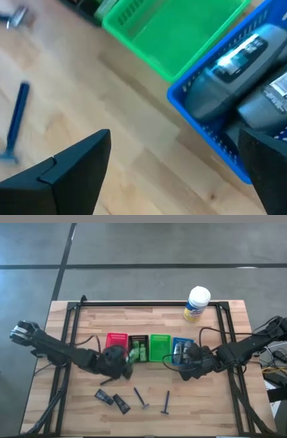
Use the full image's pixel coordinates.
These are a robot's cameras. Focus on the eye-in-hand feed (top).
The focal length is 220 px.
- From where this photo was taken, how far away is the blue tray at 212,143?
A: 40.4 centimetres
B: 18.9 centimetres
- B
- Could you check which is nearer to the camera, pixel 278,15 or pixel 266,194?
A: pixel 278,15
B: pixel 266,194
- B
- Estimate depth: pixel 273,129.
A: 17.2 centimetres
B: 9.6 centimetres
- A
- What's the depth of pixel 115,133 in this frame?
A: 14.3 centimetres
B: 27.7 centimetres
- B
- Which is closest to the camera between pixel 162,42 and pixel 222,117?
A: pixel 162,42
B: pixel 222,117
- B
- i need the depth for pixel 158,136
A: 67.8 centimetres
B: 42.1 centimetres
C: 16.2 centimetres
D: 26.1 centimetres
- D
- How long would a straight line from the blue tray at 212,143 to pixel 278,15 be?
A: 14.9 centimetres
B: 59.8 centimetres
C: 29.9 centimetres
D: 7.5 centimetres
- A
